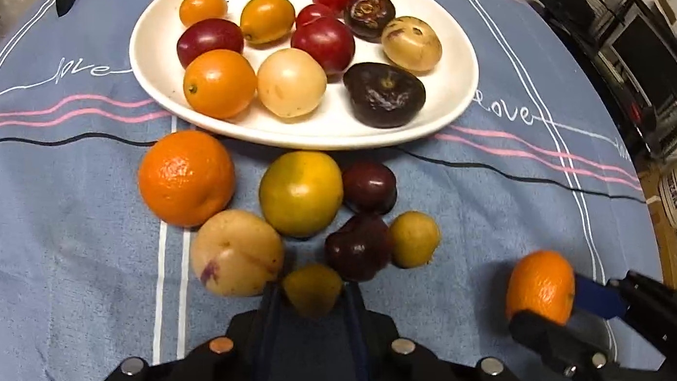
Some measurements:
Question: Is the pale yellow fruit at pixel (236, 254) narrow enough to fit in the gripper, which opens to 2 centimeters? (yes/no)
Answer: No

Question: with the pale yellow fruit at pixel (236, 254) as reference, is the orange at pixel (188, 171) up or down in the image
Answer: Up

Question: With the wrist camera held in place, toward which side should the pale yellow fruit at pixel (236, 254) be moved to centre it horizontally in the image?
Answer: Right

